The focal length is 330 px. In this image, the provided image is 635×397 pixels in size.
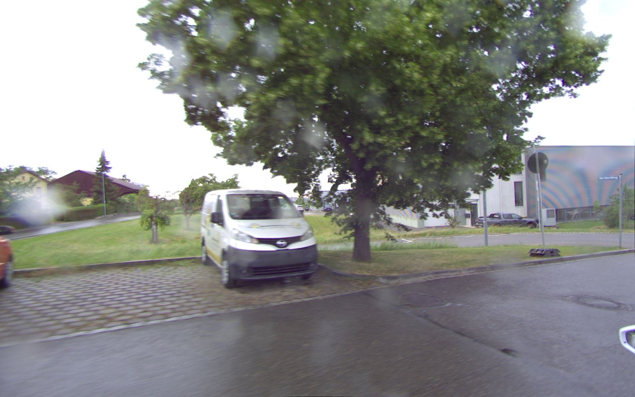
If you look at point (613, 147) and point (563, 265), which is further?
point (613, 147)

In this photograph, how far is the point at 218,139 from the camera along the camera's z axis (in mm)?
9305

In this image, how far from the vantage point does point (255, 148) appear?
6660 mm

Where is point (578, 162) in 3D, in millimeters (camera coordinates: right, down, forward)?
(29621, -4259, 37292)

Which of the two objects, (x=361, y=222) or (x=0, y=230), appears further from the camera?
(x=361, y=222)

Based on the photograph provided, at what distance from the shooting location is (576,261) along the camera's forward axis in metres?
8.44

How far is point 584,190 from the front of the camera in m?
37.8

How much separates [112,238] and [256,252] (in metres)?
31.6

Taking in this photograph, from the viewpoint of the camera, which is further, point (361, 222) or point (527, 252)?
point (527, 252)

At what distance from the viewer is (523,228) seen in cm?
2294

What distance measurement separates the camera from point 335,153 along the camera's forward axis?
1099 cm

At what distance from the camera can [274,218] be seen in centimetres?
614

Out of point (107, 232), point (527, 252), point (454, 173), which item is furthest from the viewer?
point (107, 232)

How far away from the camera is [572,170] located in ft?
122

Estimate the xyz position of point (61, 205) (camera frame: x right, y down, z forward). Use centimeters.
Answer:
(-4137, 68, 5213)

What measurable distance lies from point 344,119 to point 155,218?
2893 cm

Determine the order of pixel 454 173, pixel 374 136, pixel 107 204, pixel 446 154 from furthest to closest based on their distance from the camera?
1. pixel 107 204
2. pixel 446 154
3. pixel 454 173
4. pixel 374 136

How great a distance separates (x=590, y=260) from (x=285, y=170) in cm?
854

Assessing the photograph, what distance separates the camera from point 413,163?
5933 millimetres

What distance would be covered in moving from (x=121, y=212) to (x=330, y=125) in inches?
2865

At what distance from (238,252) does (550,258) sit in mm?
8373

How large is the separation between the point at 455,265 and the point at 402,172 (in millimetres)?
2815

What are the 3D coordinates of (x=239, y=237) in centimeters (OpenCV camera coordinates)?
(-142, 62, 577)
